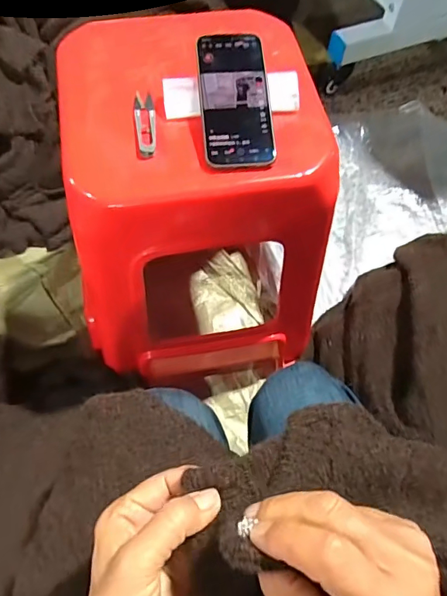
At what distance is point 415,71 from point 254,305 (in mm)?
950

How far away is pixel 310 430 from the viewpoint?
0.353m

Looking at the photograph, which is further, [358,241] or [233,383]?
[358,241]

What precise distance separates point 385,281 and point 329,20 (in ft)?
3.569

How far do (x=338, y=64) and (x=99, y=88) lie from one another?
2.949 feet

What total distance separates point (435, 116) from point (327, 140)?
94.7cm

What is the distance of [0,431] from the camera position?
0.709 metres

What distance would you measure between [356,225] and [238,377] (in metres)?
0.477

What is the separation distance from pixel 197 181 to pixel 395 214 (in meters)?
0.741

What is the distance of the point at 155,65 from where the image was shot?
57.5 centimetres

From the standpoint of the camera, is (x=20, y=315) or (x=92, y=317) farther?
(x=20, y=315)

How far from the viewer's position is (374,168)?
1.177 meters

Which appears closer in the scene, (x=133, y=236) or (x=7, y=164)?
(x=133, y=236)

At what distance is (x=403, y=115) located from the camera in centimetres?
126.4

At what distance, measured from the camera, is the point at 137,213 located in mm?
518

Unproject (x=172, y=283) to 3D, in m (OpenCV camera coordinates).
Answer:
(-0.105, -0.031, 0.964)

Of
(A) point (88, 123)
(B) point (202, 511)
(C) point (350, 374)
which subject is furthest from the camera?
(C) point (350, 374)

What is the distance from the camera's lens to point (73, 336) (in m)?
0.908

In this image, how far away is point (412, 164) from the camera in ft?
3.856

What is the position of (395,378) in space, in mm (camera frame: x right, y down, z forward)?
(269, 125, 722)

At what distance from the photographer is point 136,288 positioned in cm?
59.8

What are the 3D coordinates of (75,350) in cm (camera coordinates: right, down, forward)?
(-27.7, 9.8, 86.4)

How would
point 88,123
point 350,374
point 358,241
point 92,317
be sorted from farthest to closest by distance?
point 358,241
point 350,374
point 92,317
point 88,123
